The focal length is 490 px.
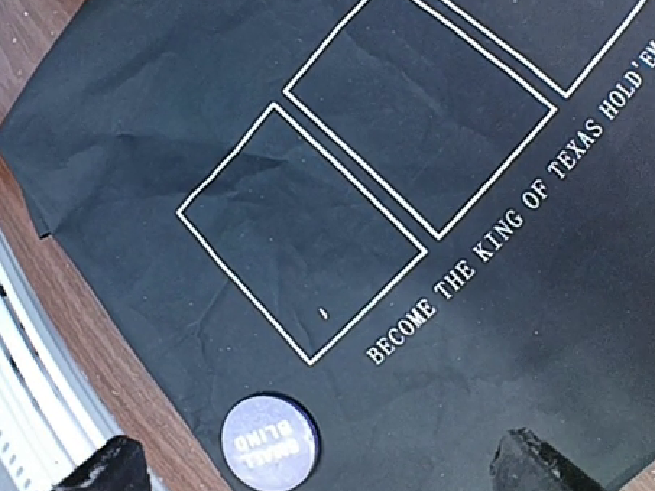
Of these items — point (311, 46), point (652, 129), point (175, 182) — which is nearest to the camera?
point (652, 129)

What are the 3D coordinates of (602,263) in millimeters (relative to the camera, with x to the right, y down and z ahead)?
(104, 9, 167)

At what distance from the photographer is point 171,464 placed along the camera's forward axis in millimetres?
247

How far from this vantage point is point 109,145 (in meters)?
0.246

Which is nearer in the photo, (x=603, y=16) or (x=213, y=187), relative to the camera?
(x=603, y=16)

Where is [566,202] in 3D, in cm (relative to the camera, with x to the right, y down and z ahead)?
(9.1, -1.5, 17.3)

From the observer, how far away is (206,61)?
0.228 meters

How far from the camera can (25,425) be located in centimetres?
29.0

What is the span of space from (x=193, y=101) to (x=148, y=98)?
1.16 inches

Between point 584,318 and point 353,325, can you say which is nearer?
point 584,318

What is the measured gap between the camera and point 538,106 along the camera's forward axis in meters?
0.176

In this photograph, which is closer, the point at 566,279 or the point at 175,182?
the point at 566,279

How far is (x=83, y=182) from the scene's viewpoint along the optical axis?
9.89 inches

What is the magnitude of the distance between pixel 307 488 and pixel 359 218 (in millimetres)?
126

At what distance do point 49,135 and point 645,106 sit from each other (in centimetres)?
31.0

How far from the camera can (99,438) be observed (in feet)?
0.870

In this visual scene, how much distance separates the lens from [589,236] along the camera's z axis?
17.0cm

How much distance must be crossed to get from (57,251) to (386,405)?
21.7 cm

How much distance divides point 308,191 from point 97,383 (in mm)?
176

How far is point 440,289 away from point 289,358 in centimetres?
7.3

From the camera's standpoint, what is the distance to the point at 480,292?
18.5cm

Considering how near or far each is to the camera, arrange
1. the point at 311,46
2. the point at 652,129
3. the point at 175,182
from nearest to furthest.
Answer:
1. the point at 652,129
2. the point at 311,46
3. the point at 175,182

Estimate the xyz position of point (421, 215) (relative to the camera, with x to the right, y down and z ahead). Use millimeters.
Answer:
(38, -12, 194)
